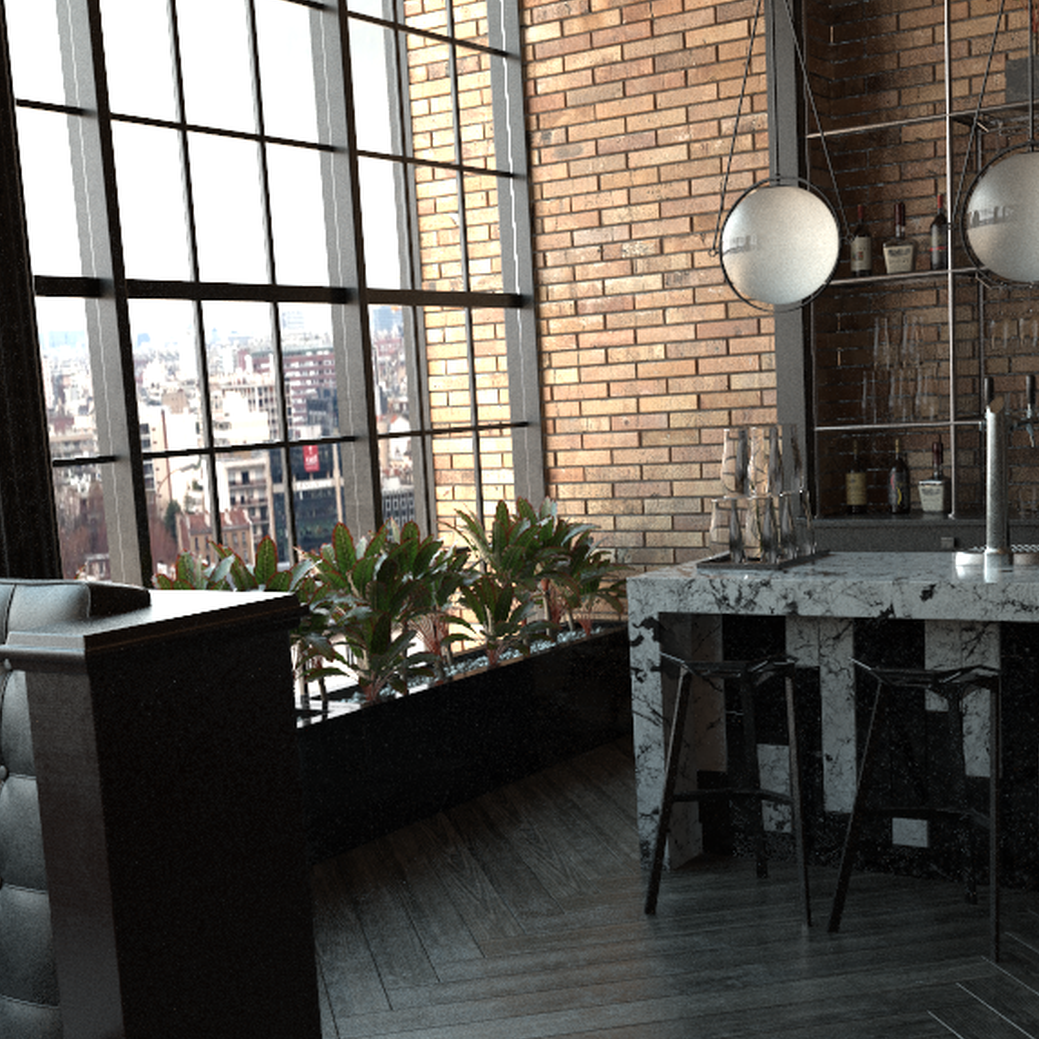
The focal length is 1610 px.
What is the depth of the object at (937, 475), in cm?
638.1
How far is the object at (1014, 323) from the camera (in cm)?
620.6
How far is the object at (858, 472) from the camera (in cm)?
659.1
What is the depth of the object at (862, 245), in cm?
644.6
